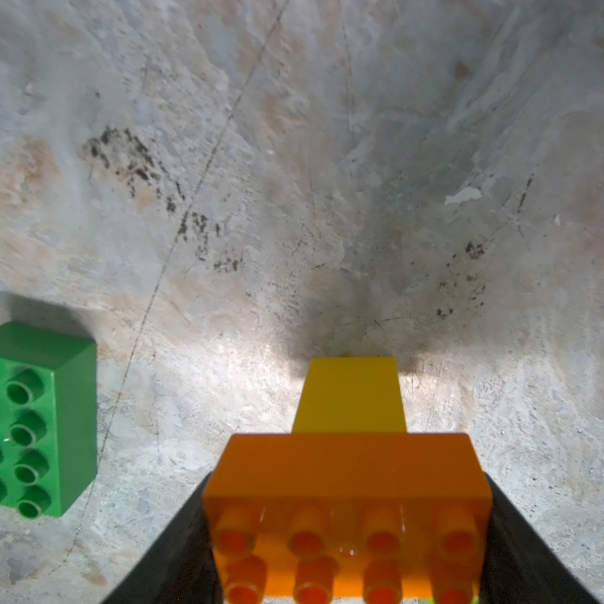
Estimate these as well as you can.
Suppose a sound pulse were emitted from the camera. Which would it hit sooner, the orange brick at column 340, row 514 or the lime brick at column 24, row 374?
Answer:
The orange brick.
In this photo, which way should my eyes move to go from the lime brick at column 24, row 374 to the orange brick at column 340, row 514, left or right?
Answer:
Right.
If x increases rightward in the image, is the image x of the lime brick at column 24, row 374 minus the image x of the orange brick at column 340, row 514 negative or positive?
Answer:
Negative.
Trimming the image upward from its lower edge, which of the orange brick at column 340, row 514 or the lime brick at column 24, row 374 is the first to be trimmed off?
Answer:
The orange brick.
